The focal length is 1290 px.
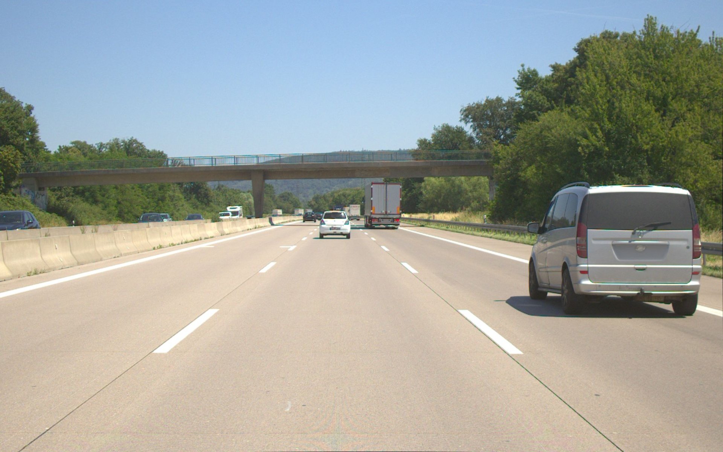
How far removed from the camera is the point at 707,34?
246 feet

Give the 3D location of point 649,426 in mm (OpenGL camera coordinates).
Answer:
(2059, -1447, -9155)

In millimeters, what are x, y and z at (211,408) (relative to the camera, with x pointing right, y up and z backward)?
(-1130, -1425, -9893)

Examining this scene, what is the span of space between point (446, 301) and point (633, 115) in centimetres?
5376

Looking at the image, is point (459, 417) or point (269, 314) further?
point (269, 314)

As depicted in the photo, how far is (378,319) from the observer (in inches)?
697

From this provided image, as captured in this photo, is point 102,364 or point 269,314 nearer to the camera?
point 102,364

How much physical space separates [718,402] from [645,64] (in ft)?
221

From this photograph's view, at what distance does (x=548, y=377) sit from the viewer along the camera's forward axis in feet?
38.5

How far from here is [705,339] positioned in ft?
50.5

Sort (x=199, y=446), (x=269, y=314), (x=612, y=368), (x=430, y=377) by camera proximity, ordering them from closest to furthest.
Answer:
(x=199, y=446), (x=430, y=377), (x=612, y=368), (x=269, y=314)

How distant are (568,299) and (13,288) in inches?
406

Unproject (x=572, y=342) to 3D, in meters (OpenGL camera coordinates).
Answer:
(2.48, -1.40, -15.03)

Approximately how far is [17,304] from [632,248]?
9628 mm

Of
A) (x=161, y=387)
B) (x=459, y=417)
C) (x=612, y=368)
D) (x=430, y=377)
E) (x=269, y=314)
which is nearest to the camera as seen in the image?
(x=459, y=417)

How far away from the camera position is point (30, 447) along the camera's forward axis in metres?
8.25

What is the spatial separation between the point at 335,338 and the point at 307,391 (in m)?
4.31

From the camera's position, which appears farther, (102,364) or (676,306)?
(676,306)

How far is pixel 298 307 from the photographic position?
64.6 feet

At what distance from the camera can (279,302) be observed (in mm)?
20609

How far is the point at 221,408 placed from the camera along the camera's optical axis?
9802mm

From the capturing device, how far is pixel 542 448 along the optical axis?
8.30 metres

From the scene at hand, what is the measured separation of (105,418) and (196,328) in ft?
22.6
